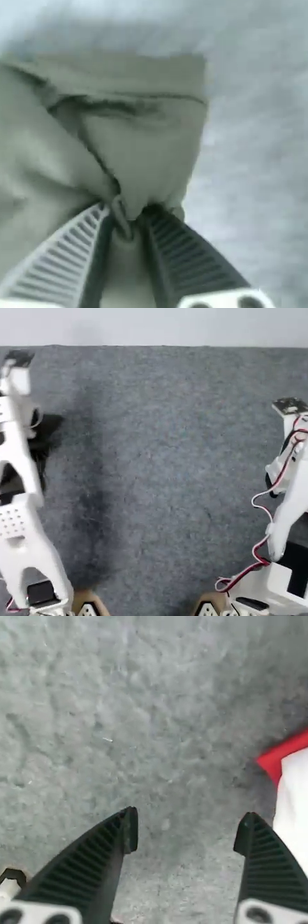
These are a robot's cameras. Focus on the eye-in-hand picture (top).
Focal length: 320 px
- Would you say pixel (241, 123) is behind pixel (159, 182), depth-wise, from the camera's view? Yes or no?
- Yes
- What's the distance to pixel (66, 45) from the camera position? A rough figure will do.
- 14 cm
- the depth at the olive-green shirt at (64, 144)? A rough figure will do.
- 14 cm
- What's the additional depth of pixel (237, 157) compared with pixel (166, 54)? A rough figure will do.
- 3 cm
- Nearer to camera: pixel (288, 111), or pixel (45, 77)?
- Pixel (45, 77)
